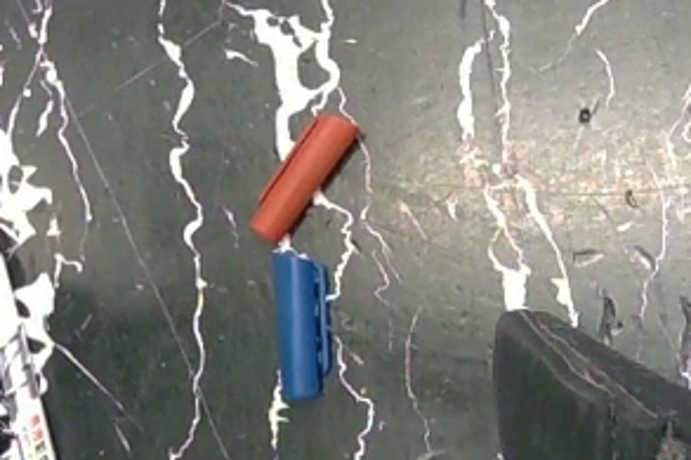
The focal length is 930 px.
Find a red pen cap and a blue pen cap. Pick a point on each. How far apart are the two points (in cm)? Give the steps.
Red pen cap: at (331, 135), depth ≈ 26.6 cm
Blue pen cap: at (300, 281), depth ≈ 26.6 cm
Offset across the image ≈ 4.3 cm
Depth offset = 26.6 − 26.6 = 0.0 cm
Distance = √(offset across the image² + depth offset²) = √(4.3² + 0.0²) = 4.3 cm
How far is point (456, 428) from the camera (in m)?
0.260
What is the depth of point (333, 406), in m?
0.271
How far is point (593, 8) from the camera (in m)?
0.257
